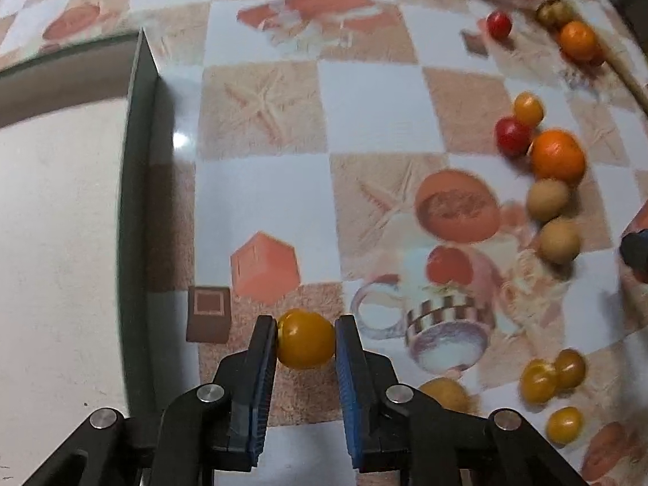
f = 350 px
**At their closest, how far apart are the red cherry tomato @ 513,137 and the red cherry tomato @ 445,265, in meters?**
approximately 0.066m

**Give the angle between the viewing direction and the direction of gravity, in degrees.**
approximately 15°

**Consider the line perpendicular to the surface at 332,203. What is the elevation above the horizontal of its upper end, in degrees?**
approximately 90°

